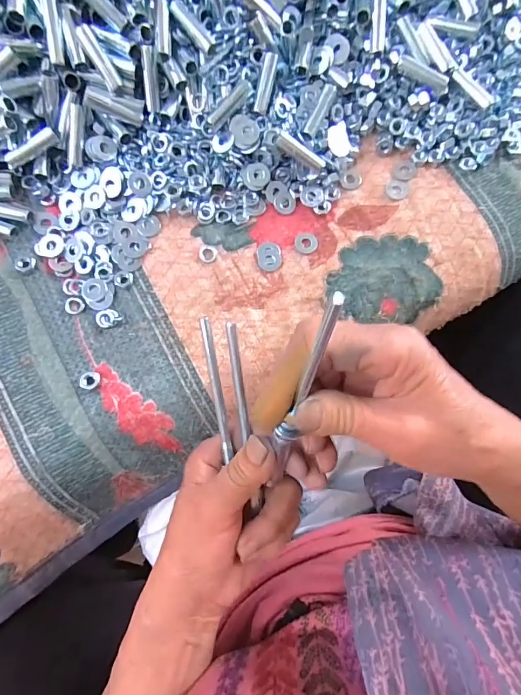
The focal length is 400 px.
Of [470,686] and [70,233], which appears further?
[70,233]

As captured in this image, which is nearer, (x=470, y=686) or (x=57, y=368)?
(x=470, y=686)

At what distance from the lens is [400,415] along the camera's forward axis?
0.19 metres

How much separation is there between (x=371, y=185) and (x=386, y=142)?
0.122 ft

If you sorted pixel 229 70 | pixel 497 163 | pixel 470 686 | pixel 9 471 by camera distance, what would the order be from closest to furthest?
pixel 470 686
pixel 9 471
pixel 229 70
pixel 497 163

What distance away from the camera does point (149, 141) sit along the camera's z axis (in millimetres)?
323

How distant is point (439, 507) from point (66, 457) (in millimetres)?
289

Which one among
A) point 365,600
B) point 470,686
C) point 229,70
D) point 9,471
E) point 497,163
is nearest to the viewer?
point 470,686

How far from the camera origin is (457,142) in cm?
33.9

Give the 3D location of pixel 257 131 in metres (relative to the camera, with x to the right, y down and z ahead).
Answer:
(-0.002, -0.169, 0.315)

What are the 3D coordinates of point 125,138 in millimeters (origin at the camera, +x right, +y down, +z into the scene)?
(-106, -164, 316)

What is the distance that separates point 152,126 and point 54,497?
29.4 cm

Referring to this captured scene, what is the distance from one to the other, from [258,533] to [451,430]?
0.13 m

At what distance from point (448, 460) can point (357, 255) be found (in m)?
0.19

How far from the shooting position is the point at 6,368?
0.969ft

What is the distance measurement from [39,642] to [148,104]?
0.51m

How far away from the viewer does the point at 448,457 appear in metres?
0.19

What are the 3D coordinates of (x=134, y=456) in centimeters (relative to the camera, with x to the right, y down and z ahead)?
(-9.7, 8.4, 31.1)

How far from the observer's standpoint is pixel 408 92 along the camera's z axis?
0.34 meters

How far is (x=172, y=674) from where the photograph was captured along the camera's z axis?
9.42 inches

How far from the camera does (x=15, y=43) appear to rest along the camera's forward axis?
0.30 metres

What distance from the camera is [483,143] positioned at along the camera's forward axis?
13.30 inches

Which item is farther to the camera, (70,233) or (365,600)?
(70,233)
